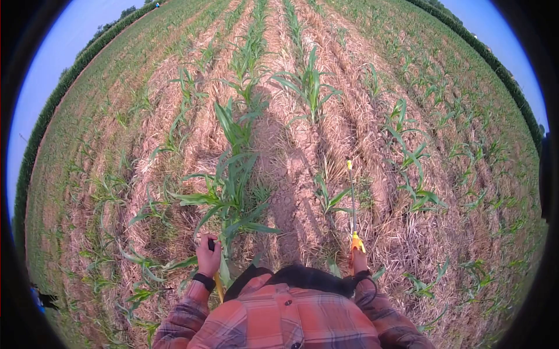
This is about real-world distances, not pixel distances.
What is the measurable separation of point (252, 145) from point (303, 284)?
1326 mm

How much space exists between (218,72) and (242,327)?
2.282 metres

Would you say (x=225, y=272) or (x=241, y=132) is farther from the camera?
(x=241, y=132)

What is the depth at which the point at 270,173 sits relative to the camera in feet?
4.738

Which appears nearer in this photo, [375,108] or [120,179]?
[120,179]

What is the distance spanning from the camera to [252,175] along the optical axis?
4.746 ft

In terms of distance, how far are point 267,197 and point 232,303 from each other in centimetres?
111.6

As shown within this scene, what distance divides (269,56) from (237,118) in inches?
50.21

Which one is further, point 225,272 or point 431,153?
point 431,153

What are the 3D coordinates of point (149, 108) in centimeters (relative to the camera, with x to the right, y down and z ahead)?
(-168.0, -89.5, 170.6)

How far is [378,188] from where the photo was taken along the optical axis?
1.294 m

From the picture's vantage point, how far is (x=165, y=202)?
1304 millimetres

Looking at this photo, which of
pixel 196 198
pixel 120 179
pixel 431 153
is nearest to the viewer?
pixel 196 198

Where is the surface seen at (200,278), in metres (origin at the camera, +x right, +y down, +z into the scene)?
(-0.211, 0.261, 0.383)

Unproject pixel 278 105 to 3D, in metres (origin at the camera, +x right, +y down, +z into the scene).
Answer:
(-0.024, -0.702, 1.616)

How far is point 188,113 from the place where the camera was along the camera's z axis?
1731 mm

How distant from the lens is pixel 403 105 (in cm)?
130.0

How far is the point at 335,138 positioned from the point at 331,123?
0.148 metres

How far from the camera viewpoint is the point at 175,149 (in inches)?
57.33

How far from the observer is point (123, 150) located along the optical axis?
4.355 feet

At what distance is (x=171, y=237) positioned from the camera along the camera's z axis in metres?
1.260

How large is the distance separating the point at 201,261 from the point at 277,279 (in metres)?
0.206

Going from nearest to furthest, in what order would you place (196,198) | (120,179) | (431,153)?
(196,198), (120,179), (431,153)
